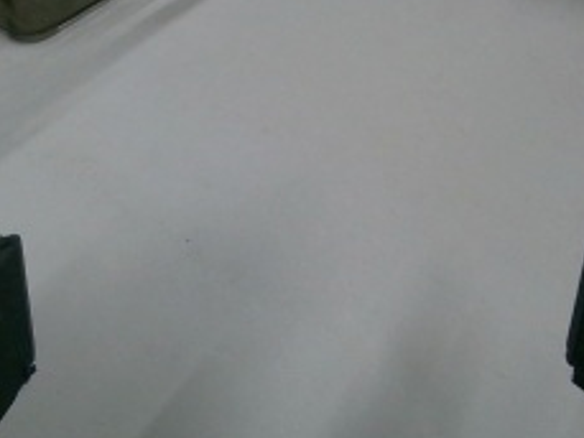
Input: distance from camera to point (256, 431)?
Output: 13 cm
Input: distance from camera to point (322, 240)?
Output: 16 cm
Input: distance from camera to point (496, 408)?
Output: 14 cm
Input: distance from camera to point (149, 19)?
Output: 22 cm
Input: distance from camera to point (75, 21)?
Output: 21 cm
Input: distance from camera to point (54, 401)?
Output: 12 cm
